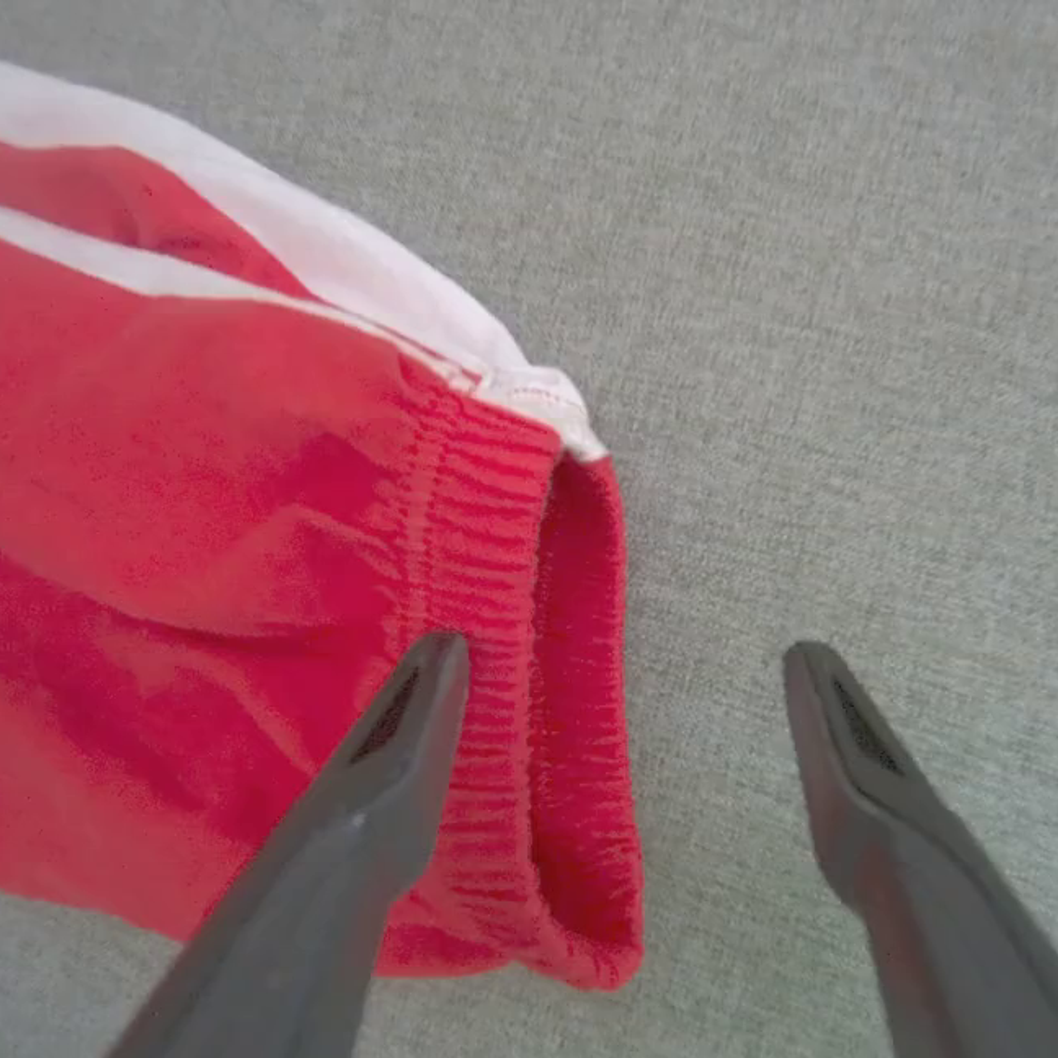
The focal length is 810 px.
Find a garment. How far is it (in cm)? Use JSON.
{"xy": [51, 446], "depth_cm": 14.6}
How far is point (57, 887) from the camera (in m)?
0.16
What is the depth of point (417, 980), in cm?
14.6
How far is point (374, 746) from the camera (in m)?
0.09
